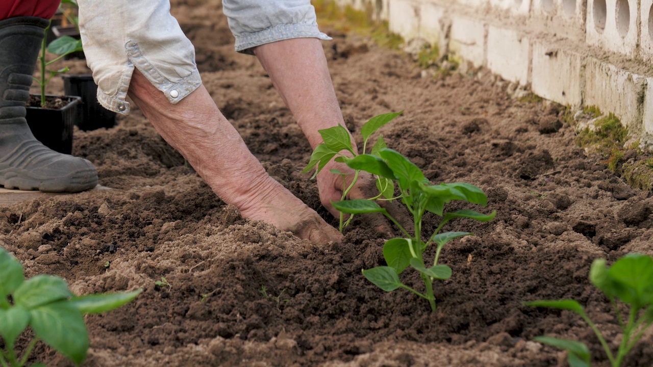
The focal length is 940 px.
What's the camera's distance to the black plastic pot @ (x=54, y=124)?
189 centimetres
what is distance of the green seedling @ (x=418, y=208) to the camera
126 centimetres
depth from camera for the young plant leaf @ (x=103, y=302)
108 centimetres
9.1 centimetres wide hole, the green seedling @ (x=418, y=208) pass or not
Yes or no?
no
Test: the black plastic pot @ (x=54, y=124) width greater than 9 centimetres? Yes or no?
yes
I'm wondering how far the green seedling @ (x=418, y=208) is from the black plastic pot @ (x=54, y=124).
94 centimetres
